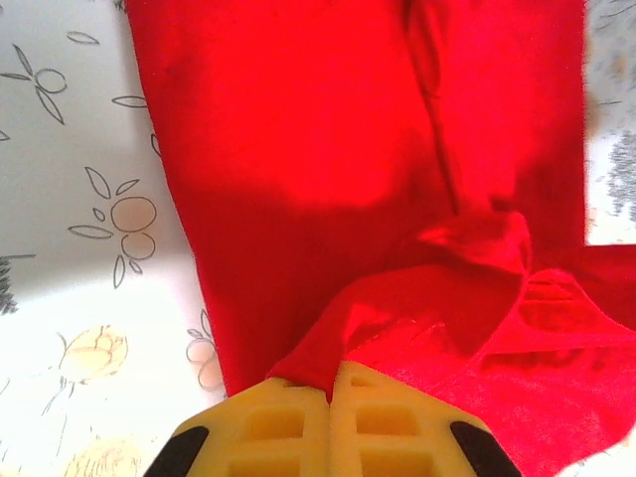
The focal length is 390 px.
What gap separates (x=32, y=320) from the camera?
0.11 meters

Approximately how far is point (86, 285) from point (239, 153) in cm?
6.2

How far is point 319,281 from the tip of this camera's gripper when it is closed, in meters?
0.06

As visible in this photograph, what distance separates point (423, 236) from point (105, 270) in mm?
120

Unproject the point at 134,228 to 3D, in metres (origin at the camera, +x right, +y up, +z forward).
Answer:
(-0.058, 0.003, 0.119)

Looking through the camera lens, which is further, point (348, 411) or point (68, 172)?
point (68, 172)

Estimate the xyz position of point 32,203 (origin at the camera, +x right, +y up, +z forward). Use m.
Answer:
(-0.080, 0.010, 0.106)

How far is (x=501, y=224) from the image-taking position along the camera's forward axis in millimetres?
159

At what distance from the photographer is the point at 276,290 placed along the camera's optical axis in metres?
0.14

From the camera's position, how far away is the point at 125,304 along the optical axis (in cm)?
12.0

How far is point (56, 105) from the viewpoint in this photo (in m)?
0.11

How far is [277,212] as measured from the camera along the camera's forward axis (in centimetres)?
13.9

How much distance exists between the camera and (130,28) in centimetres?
11.3

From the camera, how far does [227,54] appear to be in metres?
0.13

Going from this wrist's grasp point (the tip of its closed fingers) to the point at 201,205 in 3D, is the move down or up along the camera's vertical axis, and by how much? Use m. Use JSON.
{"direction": "up", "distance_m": 0.045}

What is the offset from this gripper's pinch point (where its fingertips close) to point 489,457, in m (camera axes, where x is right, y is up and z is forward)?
(0.022, 0.003, -0.039)

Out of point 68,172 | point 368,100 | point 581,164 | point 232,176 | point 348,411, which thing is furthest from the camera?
point 581,164

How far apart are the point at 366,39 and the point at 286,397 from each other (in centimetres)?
13.5

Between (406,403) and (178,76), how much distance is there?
11.2 cm

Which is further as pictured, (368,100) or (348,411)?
(368,100)

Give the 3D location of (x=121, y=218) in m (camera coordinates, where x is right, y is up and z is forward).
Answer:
(-0.061, 0.006, 0.117)

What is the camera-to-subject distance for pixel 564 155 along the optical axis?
21.6 centimetres

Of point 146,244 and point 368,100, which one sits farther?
point 368,100

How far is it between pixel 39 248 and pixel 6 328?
0.02 metres

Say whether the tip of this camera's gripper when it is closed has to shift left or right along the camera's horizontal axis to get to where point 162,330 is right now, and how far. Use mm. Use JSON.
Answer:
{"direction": "left", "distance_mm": 54}

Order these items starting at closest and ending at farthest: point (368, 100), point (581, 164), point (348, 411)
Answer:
point (348, 411), point (368, 100), point (581, 164)
